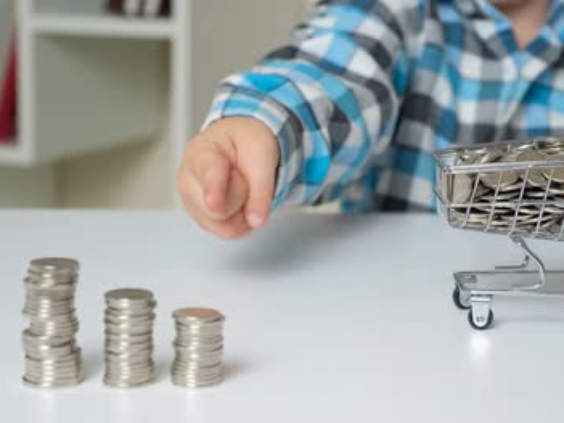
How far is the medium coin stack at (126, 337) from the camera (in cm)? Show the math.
Edges: (131, 287), (128, 388)
Physical size ≈ 4.3 cm
Size in the image = √((131 − 128)² + (388 − 287)²) = 101 px
Focal length ≈ 1970 px
Depth = focal length × physical size ÷ size in the image = 1970 × 4.3 ÷ 101 = 83.9 cm
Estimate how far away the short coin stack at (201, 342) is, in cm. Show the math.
Edges: (197, 307), (197, 387)
Physical size ≈ 3.5 cm
Size in the image = 387 − 307 = 80 px
Depth = focal length × physical size ÷ size in the image = 1970 × 3.5 ÷ 80 = 86.2 cm
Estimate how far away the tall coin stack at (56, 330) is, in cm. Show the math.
Edges: (50, 257), (52, 387)
Physical size ≈ 5.6 cm
Size in the image = √((52 − 50)² + (387 − 257)²) = 130 px
Depth = focal length × physical size ÷ size in the image = 1970 × 5.6 ÷ 130 = 84.9 cm
